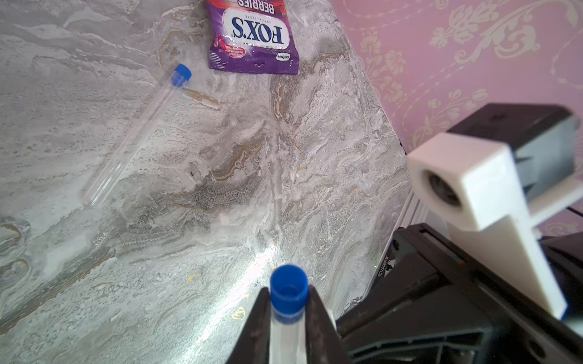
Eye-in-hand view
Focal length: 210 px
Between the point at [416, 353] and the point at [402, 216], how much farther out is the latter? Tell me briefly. About 13.7 in further away.
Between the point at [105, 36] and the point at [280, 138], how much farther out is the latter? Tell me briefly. About 4.2 in further away.
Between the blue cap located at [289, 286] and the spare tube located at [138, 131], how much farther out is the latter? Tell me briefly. About 4.7 in further away.
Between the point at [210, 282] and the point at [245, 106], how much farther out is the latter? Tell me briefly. About 1.5 in further away.
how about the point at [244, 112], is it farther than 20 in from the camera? no
